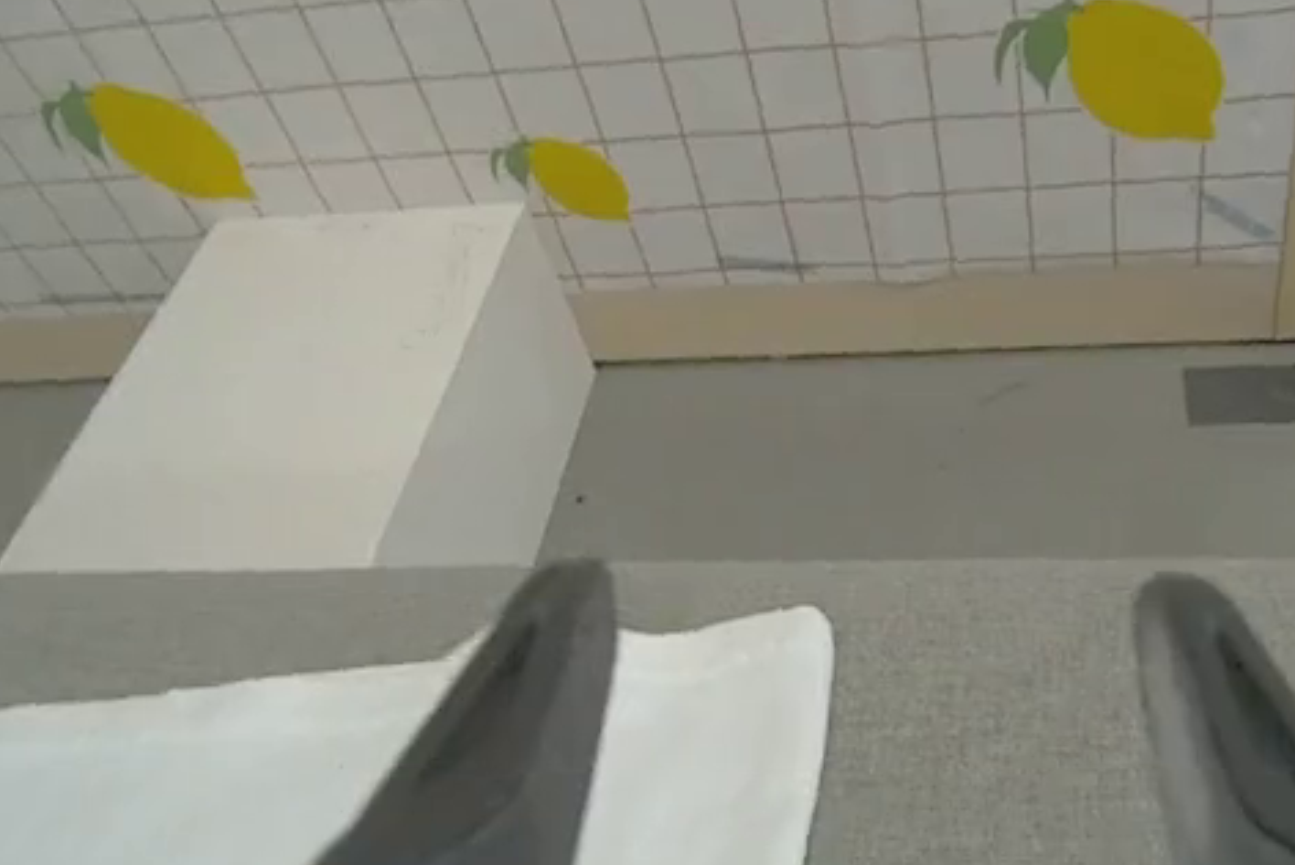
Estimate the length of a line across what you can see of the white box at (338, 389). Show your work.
Real size ≈ 28.7 cm
Opposite edges: (103, 396), (588, 382)
Apparent size = √((588 − 103)² + (396 − 382)²) = 485 px
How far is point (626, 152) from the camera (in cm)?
79.6
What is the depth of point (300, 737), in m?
0.313
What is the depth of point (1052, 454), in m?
0.813
